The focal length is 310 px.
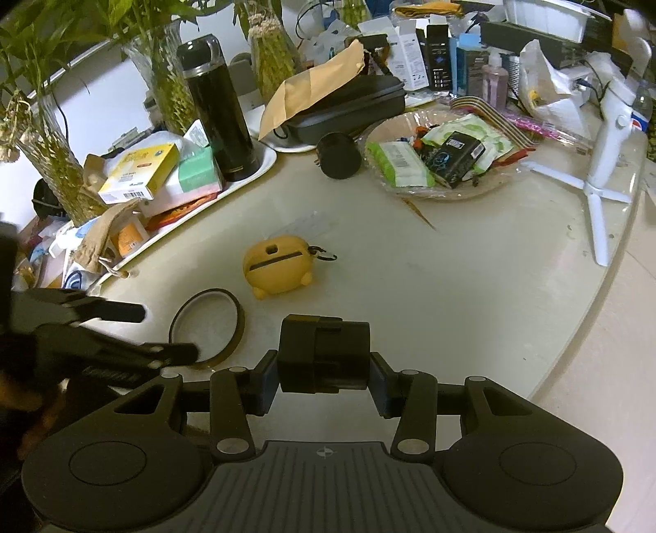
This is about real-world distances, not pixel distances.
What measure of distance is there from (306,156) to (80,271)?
1.277 feet

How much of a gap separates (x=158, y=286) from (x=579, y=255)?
52.1 cm

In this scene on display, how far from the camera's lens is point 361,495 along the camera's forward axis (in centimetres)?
4.3

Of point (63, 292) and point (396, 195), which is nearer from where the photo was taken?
point (63, 292)

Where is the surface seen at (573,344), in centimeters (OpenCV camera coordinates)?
(23.8, 5.8, 21.8)

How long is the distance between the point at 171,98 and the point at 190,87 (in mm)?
127

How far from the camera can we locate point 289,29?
818 millimetres

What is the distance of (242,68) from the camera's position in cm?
66.8

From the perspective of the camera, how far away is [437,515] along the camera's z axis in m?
0.038

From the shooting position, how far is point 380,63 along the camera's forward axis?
0.523 m

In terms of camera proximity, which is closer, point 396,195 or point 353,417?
point 353,417

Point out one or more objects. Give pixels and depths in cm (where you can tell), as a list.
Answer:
- black flask (217, 107): 36.1 cm
- pale round glass-topped table (471, 263)
- white tray (266, 164): 45.9 cm
- white wall (106, 110): 68.3 cm

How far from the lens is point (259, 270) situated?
0.948ft

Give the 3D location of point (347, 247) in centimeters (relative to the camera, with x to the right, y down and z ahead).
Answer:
(2.5, -4.0, 33.3)

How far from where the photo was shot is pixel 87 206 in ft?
1.438

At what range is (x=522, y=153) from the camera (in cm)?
32.0

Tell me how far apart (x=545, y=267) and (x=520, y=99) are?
391 mm

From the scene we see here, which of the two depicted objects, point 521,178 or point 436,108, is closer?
point 521,178
